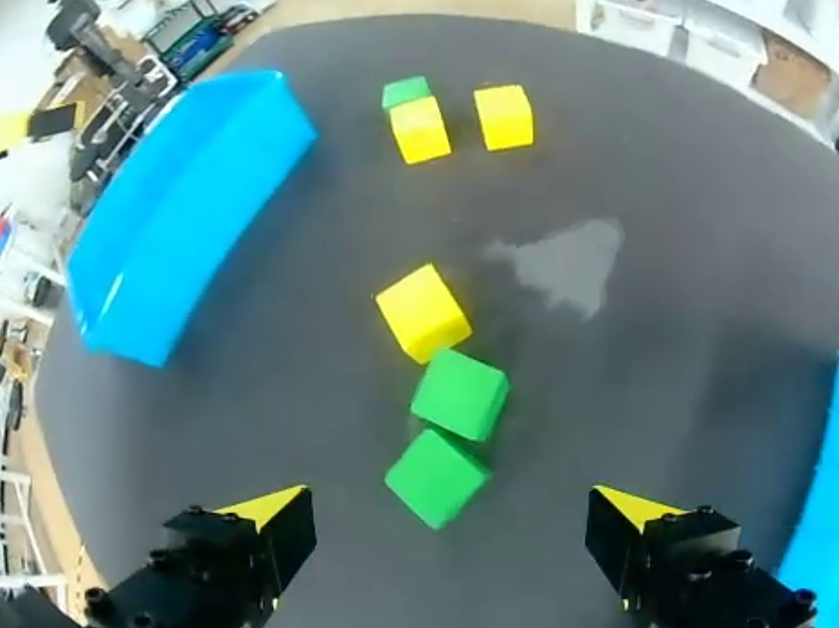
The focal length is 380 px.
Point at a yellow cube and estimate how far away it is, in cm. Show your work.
Position in the image: (425, 312)
Endpoints: (394, 334), (452, 297)
Apparent size = √((452 - 394)² + (334 - 297)²) = 69 px
Actual size ≈ 2.9 cm
Depth = focal length × actual size / apparent size = 380 × 2.9 / 69 = 16.0 cm
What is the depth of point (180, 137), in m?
0.245
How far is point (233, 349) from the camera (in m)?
0.211
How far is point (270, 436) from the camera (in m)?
0.191
